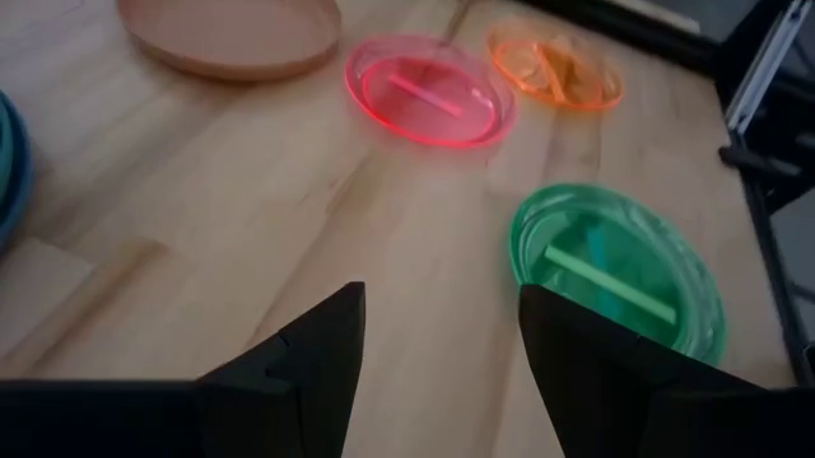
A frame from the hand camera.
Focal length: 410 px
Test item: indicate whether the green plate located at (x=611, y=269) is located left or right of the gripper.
right
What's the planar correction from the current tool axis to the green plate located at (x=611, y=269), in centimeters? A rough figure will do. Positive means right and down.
(13, 7)
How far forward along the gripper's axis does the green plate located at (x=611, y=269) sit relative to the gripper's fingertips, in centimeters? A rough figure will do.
17
